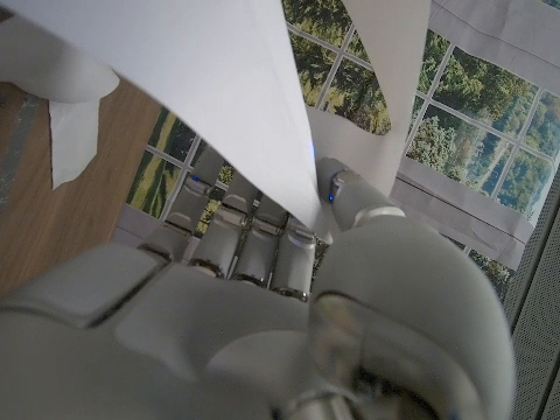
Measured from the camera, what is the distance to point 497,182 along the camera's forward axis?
523 mm

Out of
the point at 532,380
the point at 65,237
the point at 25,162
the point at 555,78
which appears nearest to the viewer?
the point at 25,162

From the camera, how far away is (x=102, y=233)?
49.7 cm

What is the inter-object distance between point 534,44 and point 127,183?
0.866m

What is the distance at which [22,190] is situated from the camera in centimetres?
30.8

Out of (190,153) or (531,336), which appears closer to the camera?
(190,153)

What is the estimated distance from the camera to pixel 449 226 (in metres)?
0.530

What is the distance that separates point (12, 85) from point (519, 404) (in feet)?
5.593

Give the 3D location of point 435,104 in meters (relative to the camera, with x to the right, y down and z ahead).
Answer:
(0.319, -0.199, 0.533)

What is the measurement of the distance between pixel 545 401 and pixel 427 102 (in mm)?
1236

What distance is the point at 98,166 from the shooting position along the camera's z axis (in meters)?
0.426

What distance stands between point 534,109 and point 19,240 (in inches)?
35.08

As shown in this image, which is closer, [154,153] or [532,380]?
[154,153]

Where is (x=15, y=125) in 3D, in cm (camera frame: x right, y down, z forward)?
(-27.2, -8.0, 27.6)

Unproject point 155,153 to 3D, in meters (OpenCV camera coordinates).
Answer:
(-0.259, -0.109, 0.553)

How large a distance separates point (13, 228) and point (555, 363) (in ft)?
5.391

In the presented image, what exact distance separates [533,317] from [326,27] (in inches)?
54.74

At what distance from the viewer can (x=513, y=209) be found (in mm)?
520

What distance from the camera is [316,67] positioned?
54.4cm

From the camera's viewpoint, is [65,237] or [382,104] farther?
[382,104]

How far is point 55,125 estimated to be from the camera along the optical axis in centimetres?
31.9

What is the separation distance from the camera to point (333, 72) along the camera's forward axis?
0.542 metres

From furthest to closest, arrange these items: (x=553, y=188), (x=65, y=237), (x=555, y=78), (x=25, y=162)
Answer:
(x=553, y=188) → (x=555, y=78) → (x=65, y=237) → (x=25, y=162)
